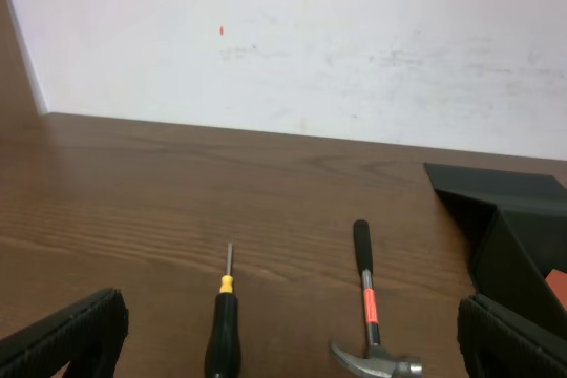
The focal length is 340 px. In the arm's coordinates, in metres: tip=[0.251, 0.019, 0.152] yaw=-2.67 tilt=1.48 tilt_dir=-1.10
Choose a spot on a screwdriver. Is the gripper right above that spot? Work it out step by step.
Screwdriver: pixel (223, 352)
Where the gripper would land: below the image
Offset right in the image: about -0.042 m
Offset up in the image: about 0.082 m
Image right, in the arm's axes = (cos(yaw), sin(yaw)) = (cos(-2.67), sin(-2.67)) = (-0.891, -0.454)
Image up, in the arm's axes = (-sin(yaw), cos(yaw)) = (0.454, -0.891)
Move = offset right * image right + offset up * image up = -0.042 * (-0.891, -0.454) + 0.082 * (0.454, -0.891) = (0.075, -0.054) m
Goal = tip + move = (0.251, 0.019) + (0.075, -0.054) = (0.326, -0.035) m
Distance to move = sqrt(0.075^2 + (-0.054)^2) = 0.092 m
Lined up (within 0.02 m)? 0.092 >= 0.02, so no
